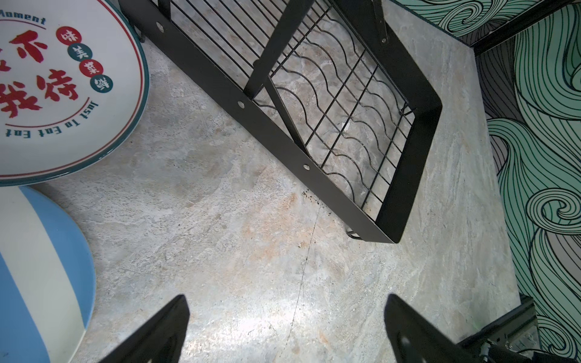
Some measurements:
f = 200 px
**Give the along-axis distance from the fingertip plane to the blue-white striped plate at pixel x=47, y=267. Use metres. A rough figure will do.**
~0.07 metres.

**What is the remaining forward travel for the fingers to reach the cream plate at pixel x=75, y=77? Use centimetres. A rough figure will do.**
~16 centimetres.

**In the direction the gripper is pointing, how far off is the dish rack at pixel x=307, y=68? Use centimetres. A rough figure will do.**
~30 centimetres.

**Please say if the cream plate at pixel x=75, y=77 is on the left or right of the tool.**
Left.

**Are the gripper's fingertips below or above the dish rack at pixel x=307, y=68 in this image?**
Below.

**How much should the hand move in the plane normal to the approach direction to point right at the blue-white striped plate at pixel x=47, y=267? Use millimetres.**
Left by 207 millimetres and down by 51 millimetres.

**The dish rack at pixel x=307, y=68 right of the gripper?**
Yep.

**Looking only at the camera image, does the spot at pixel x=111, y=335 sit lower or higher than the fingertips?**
Lower.

